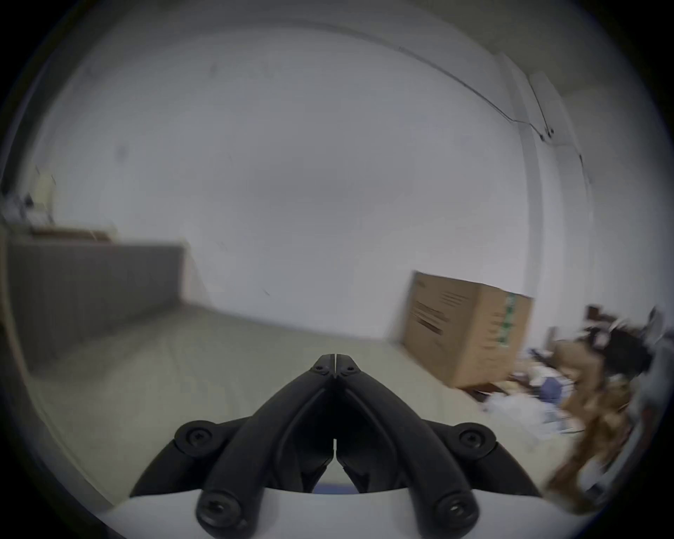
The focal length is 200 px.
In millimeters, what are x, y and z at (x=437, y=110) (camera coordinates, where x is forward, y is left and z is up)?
(1218, -876, 1398)

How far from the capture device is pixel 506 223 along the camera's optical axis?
1377mm

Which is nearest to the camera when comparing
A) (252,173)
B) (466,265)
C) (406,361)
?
(406,361)

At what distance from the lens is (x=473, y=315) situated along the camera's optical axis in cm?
71.2

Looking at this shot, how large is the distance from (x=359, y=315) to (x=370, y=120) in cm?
138.4

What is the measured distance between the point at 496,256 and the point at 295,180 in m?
1.720

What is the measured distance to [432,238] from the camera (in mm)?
1289

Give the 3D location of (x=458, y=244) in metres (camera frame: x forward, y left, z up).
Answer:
(1.319, -0.918, 0.195)

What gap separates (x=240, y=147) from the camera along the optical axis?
107.1 cm

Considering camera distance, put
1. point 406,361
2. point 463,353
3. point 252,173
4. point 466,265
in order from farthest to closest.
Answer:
point 466,265 → point 252,173 → point 406,361 → point 463,353

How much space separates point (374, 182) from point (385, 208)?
187 millimetres

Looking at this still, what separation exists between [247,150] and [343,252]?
0.947 metres

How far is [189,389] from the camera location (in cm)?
40.9

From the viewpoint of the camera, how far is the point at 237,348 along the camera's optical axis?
2.449 ft

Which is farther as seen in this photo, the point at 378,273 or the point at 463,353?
the point at 378,273

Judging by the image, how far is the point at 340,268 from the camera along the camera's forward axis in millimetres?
1222

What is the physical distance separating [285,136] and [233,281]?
1009mm

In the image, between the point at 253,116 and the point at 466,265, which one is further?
the point at 466,265

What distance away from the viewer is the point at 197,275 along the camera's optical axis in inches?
43.61

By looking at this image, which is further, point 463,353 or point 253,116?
point 253,116

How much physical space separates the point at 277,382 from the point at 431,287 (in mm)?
947

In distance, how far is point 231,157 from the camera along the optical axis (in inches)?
42.12

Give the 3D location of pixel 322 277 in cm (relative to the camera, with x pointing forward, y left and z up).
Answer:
(121.1, 8.8, -4.1)
